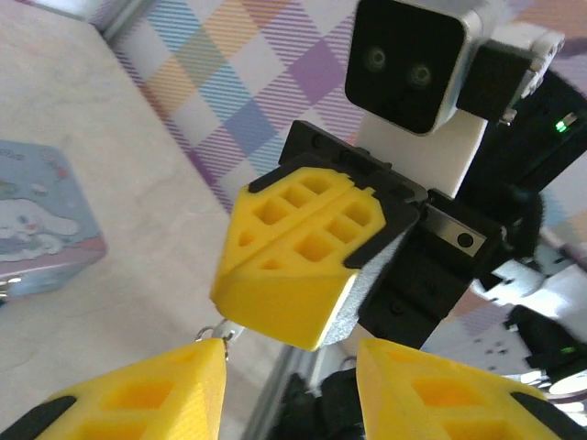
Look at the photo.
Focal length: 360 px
I need to move sideways to line up with the pale blue cartoon-printed box @ x=37, y=220, and the move is 21.7 cm left.
From the lens, the pale blue cartoon-printed box @ x=37, y=220 is about 30.7 cm away.
